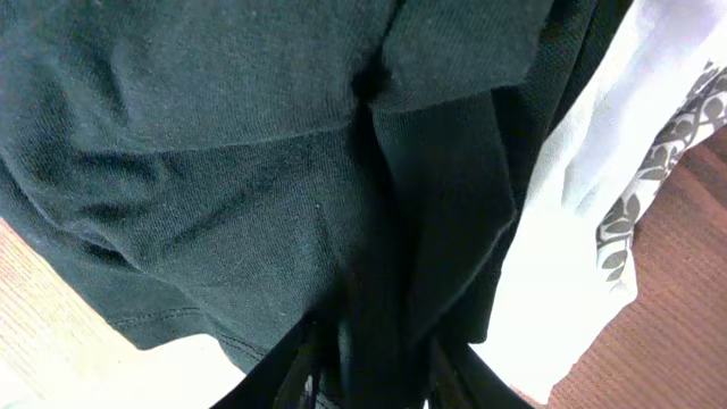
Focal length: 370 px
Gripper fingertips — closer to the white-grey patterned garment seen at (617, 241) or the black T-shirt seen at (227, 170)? black T-shirt
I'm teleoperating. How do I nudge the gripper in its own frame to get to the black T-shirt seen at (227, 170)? left 3.0 cm, then up 4.3 cm, then forward 0.7 cm
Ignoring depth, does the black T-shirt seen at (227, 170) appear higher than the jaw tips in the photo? yes
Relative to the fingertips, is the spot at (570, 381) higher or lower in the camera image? lower
